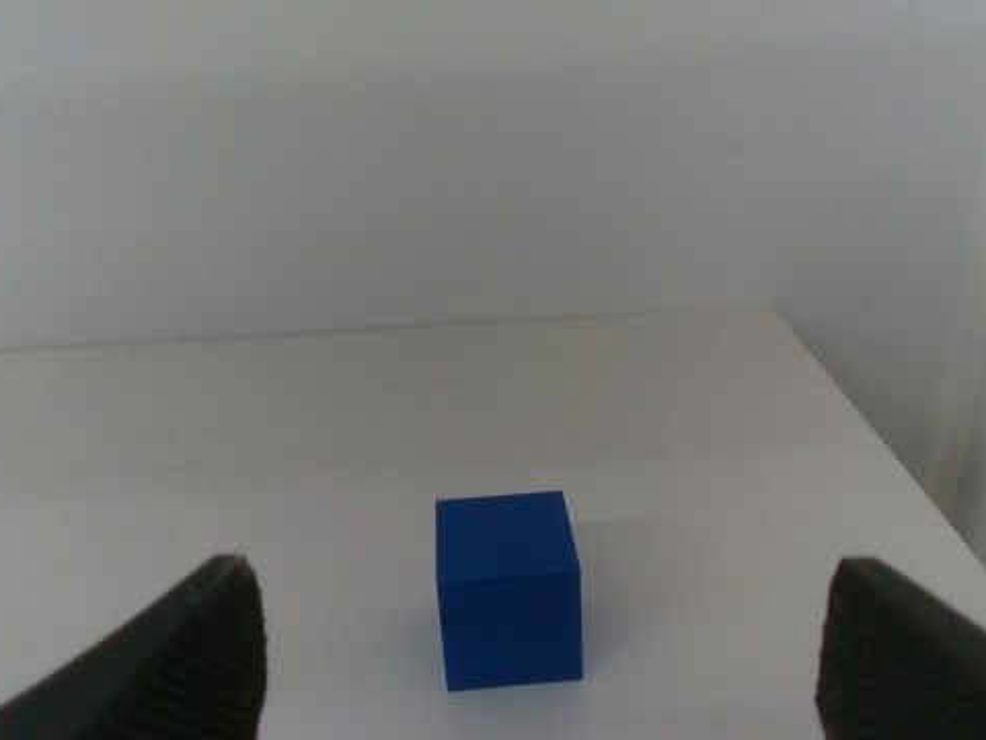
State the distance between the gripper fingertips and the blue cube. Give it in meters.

0.199 metres

